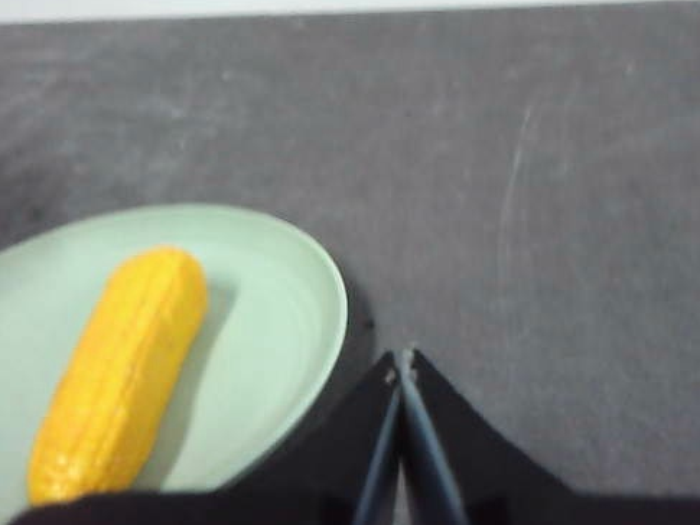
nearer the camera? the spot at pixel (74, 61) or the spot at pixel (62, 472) the spot at pixel (62, 472)
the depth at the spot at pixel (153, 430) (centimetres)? 26.0 centimetres
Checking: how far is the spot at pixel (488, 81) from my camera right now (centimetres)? 54.7 centimetres
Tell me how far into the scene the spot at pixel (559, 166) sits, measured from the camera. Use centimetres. 41.8 centimetres
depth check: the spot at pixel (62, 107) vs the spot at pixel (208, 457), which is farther the spot at pixel (62, 107)
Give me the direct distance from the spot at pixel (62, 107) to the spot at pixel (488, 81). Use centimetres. 36.6 centimetres
